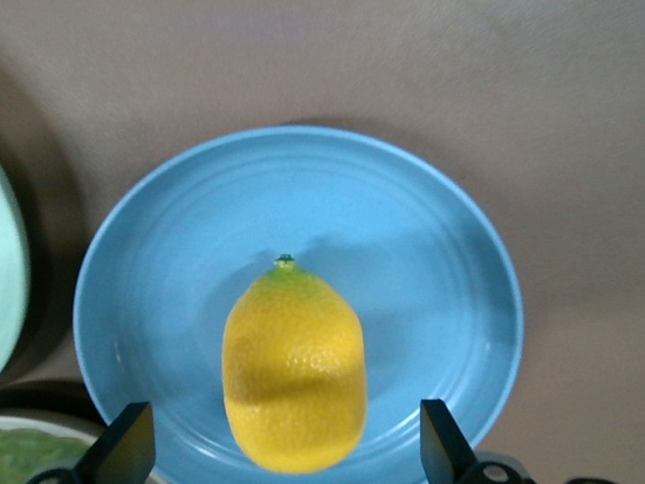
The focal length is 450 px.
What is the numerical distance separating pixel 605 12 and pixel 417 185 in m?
0.101

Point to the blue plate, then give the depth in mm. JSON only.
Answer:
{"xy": [173, 252], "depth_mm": 202}

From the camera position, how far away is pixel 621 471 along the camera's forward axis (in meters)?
0.256

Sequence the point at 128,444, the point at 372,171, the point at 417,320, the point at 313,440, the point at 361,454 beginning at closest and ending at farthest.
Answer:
the point at 128,444 → the point at 313,440 → the point at 372,171 → the point at 417,320 → the point at 361,454

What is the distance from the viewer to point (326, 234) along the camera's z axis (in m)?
0.201

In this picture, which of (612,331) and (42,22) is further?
(612,331)

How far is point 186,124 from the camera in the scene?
7.72 inches

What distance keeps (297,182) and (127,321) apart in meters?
0.103

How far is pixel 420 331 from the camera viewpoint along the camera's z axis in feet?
0.700

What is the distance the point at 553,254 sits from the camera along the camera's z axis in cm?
21.5

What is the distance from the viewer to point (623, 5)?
18.0 cm

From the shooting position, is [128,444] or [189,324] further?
[189,324]

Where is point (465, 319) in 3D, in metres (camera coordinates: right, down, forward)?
(0.066, 0.036, 0.211)

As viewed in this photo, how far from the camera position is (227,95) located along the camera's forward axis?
19.2 cm

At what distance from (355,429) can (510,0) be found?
0.592ft

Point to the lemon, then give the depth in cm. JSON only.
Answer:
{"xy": [292, 365], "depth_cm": 16.3}

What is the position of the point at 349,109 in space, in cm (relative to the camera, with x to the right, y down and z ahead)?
(1.2, -5.7, 19.4)

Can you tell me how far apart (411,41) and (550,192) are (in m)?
0.092

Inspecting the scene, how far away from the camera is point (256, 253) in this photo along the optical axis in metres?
0.205
